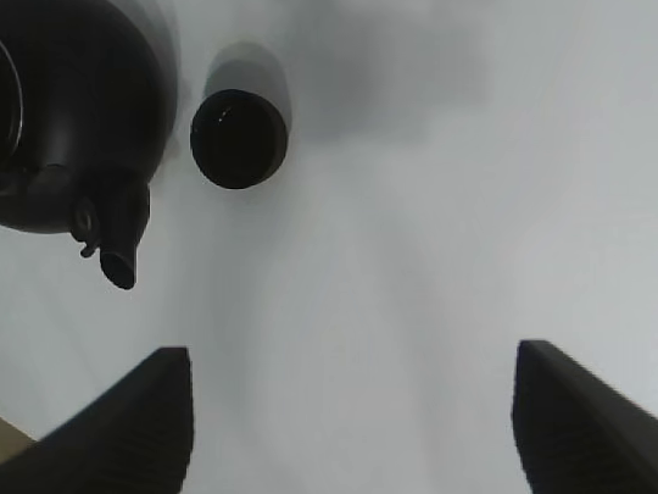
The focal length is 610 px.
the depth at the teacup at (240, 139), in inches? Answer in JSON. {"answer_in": 12.8}
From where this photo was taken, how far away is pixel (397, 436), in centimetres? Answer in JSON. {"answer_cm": 34.2}
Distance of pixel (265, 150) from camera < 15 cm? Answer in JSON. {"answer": false}
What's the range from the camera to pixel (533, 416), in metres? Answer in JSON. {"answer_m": 0.110}
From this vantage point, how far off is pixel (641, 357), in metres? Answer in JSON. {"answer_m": 0.296}
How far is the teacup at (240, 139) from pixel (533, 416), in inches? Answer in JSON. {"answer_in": 9.7}
